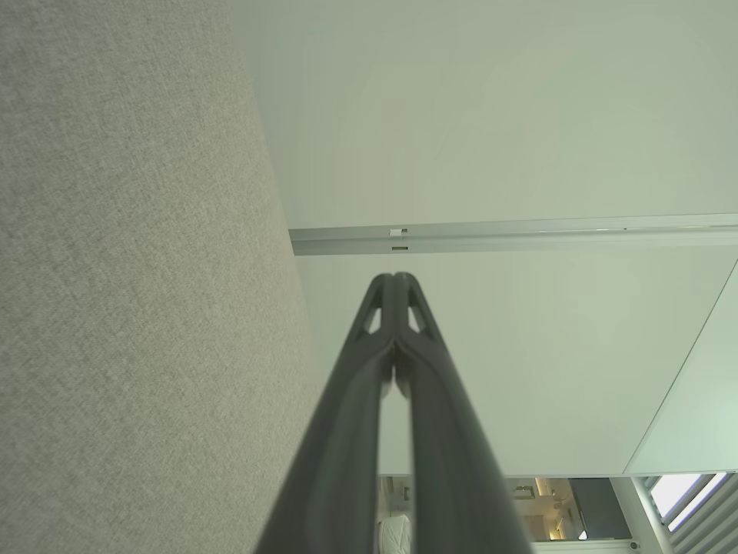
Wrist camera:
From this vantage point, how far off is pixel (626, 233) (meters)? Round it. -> 0.70
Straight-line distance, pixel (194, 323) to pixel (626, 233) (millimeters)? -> 779
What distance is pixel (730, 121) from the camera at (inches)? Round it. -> 22
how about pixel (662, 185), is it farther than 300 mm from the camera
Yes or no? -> yes
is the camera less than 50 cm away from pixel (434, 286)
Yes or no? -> no
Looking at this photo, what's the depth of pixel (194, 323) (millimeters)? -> 249
